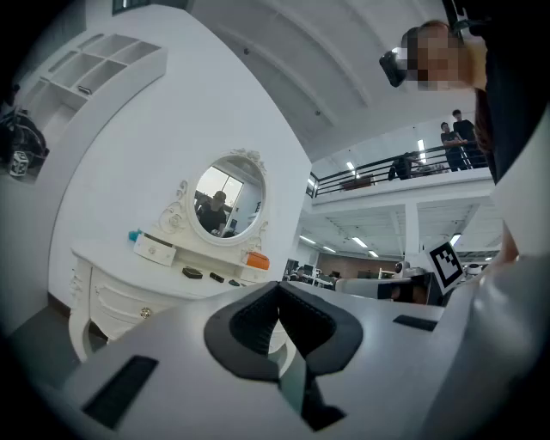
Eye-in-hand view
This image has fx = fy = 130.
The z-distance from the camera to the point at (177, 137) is 620 mm.
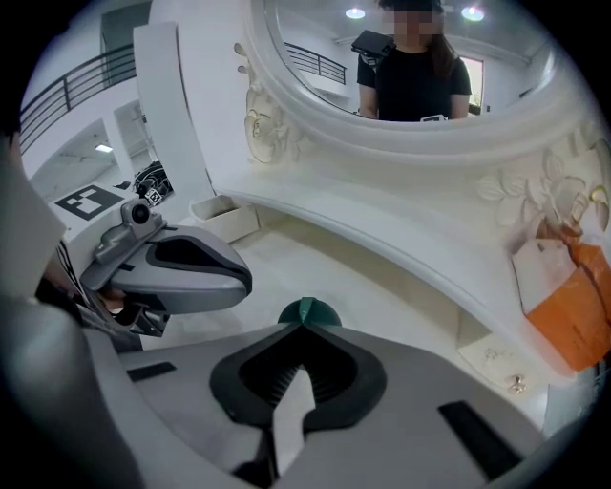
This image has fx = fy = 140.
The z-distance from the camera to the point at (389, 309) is 160 mm.
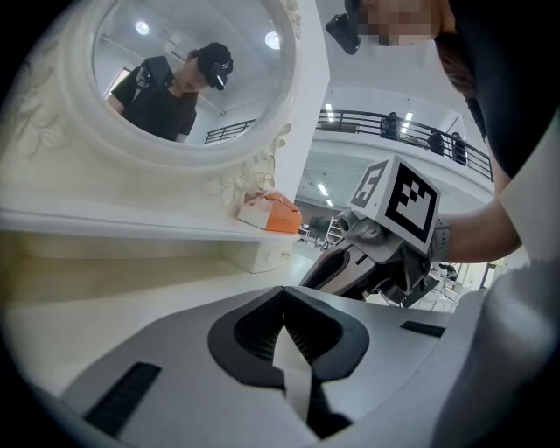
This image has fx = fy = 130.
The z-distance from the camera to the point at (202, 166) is 199 mm.
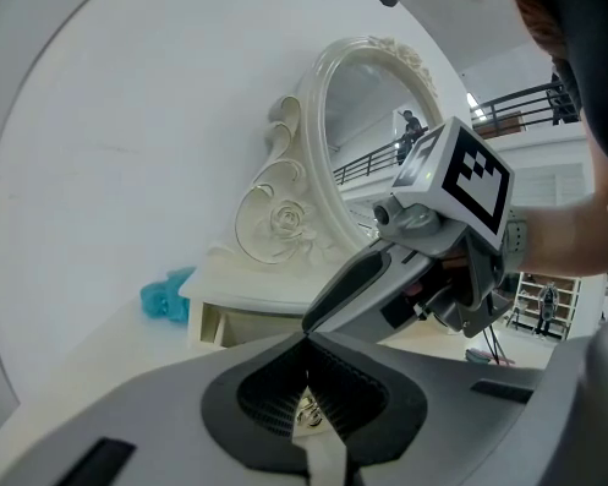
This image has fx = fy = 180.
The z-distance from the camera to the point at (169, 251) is 278 mm.
